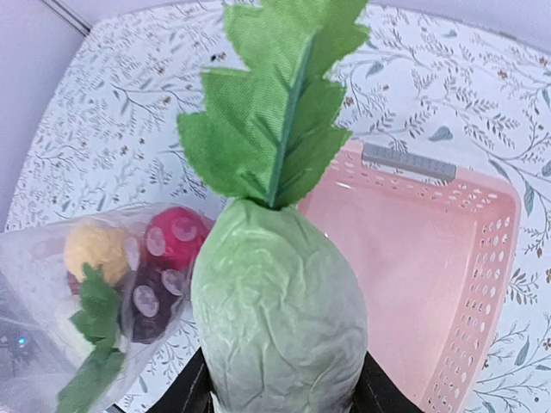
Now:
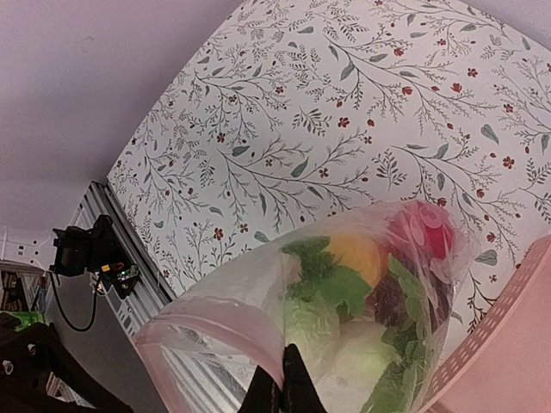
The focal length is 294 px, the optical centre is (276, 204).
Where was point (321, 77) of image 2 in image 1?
[108, 120]
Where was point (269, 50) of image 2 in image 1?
[77, 113]
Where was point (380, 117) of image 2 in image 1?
[147, 133]
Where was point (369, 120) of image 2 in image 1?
[140, 140]
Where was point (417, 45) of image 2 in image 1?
[176, 57]
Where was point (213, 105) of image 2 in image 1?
[47, 175]
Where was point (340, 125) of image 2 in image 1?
[122, 154]
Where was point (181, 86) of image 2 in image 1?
[28, 168]
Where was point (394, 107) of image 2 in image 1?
[158, 120]
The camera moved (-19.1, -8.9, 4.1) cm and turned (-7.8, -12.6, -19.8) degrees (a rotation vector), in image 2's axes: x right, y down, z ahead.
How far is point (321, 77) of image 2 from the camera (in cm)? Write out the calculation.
Match in image 1: (108, 120)
Lens distortion: too large to triangulate
Depth ≈ 42.8 cm
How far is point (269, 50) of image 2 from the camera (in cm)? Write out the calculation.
Match in image 1: (77, 113)
Lens distortion: too large to triangulate
Depth ≈ 48.5 cm
